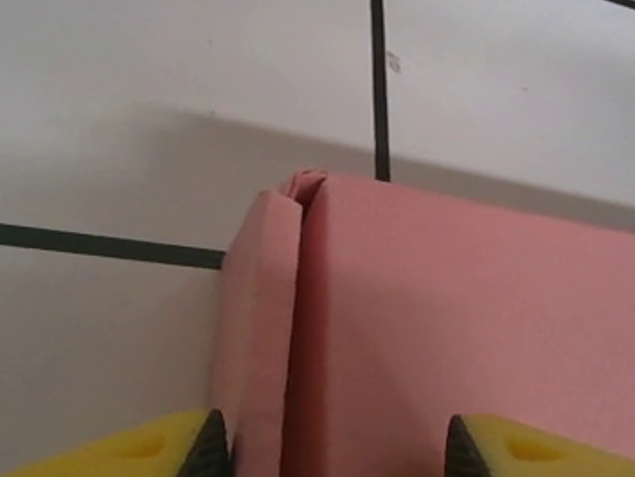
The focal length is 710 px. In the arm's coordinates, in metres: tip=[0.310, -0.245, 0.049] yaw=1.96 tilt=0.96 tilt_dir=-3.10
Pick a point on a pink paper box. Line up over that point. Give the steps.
Pink paper box: at (389, 308)
Spot straight below the gripper: (338, 446)
Error right in the picture ~ 0.008 m
Error up in the picture ~ 0.019 m
Picture right, in the arm's axes = (cos(yaw), sin(yaw)) = (cos(1.96), sin(1.96)) = (-0.379, 0.925)
Picture up, in the arm's axes = (-sin(yaw), cos(yaw)) = (-0.925, -0.379)
Move = error right * picture right + error up * picture up = 0.008 * (-0.379, 0.925) + 0.019 * (-0.925, -0.379) = (-0.021, 0.000) m
Goal = tip + move = (0.310, -0.245) + (-0.021, 0.000) = (0.289, -0.245) m
Distance to move = sqrt((-0.021)**2 + 0.000**2) = 0.021 m
Lined up already (within 0.02 m)? 0.021 >= 0.02, so no
